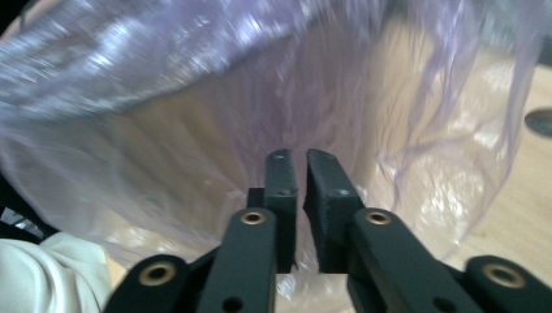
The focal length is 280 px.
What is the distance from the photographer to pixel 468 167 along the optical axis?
0.279 meters

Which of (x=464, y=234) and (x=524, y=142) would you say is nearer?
(x=464, y=234)

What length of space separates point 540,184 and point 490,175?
0.148 ft

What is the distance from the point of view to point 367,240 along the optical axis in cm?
6.3

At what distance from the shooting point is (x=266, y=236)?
64mm

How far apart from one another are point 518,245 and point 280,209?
0.917 feet

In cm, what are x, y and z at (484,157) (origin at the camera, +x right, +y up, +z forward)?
(21.3, 0.0, 28.4)

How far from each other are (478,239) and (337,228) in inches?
10.01

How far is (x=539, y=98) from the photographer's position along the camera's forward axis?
33.6cm

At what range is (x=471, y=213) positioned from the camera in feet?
0.887

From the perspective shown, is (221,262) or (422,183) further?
(422,183)

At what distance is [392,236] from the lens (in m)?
0.064

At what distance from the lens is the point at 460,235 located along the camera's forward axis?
0.263 meters

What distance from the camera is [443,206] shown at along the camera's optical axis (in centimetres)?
27.1

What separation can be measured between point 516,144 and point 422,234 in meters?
0.157

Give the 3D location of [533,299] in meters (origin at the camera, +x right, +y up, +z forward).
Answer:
(0.045, -0.025, 0.049)

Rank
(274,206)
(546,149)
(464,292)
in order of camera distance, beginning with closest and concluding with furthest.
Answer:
1. (464,292)
2. (274,206)
3. (546,149)

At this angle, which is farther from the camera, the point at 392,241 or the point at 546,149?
the point at 546,149

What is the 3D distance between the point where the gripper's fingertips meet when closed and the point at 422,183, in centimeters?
21.1

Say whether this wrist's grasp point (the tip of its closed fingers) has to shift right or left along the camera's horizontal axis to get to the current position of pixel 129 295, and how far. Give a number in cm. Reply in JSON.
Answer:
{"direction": "left", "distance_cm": 3.5}

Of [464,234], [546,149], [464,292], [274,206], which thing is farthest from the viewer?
[546,149]

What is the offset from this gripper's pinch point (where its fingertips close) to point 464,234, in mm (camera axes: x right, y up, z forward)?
(169, -64, 151)

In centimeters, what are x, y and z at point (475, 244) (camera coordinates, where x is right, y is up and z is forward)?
(18.4, -8.0, 25.7)

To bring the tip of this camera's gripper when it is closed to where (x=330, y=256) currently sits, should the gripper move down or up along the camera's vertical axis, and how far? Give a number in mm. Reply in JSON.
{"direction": "down", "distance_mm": 20}

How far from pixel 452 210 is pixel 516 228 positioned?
0.053 metres

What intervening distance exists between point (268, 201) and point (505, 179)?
31.3cm

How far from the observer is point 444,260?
0.837 ft
